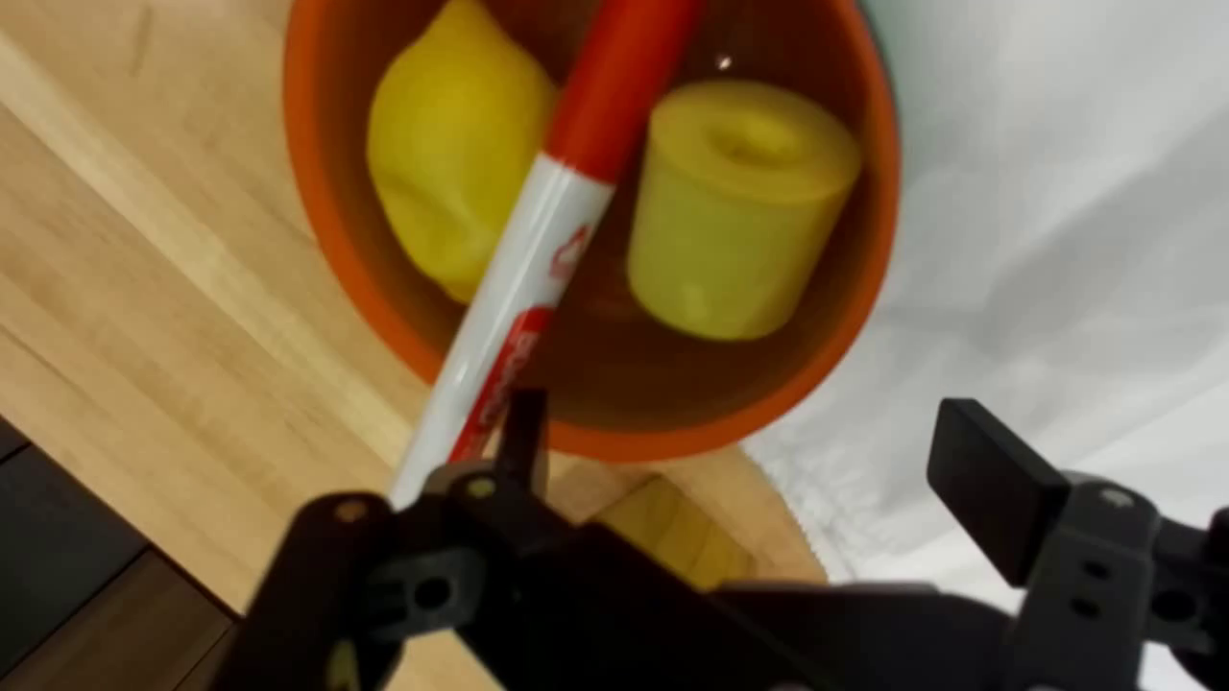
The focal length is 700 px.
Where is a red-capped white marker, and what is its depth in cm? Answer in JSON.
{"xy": [629, 59], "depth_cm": 12.1}
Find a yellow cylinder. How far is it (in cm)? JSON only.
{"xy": [753, 164], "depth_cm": 12.7}
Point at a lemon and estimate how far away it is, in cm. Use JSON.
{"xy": [463, 107], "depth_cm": 13.3}
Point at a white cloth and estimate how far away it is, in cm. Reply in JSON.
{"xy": [1051, 315], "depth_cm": 17.5}
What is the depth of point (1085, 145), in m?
0.155
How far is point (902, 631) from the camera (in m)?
0.087
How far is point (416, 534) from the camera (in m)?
0.110
